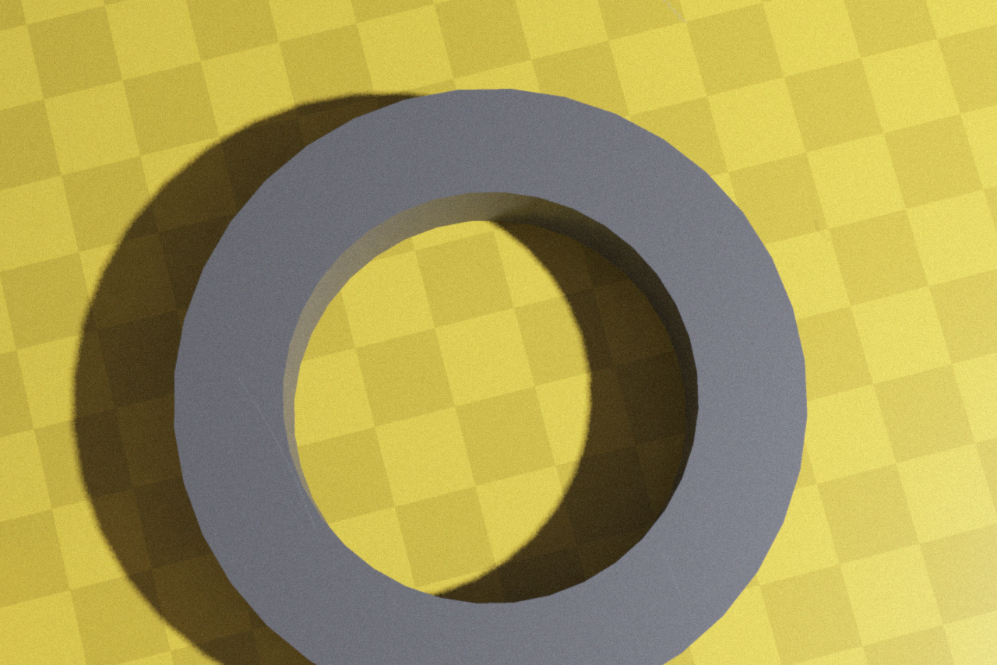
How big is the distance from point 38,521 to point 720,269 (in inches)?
5.46

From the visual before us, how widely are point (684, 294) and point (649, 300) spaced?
0.023 meters

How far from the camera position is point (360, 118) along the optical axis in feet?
1.310

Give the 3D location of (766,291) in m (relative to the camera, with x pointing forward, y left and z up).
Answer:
(0.394, -0.049, 0.008)

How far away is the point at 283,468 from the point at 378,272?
0.165 feet

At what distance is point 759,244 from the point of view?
1.299ft

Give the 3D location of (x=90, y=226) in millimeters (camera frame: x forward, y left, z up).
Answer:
(420, 80, 21)

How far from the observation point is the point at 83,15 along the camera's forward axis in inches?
16.83

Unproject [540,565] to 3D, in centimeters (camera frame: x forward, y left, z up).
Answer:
(41.0, -0.8, -4.5)

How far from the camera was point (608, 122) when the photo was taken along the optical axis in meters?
0.400

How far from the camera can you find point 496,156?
398 mm

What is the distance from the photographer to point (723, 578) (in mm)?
385

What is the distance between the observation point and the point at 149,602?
408mm

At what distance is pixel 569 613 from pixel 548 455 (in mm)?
40

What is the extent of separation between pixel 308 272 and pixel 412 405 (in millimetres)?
37

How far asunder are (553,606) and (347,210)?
0.270 ft

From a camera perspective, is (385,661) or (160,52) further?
(160,52)

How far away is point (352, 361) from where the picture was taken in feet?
1.365

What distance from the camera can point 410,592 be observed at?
38.5 cm

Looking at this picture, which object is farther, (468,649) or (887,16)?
(887,16)

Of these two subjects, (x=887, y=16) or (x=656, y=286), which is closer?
(x=656, y=286)
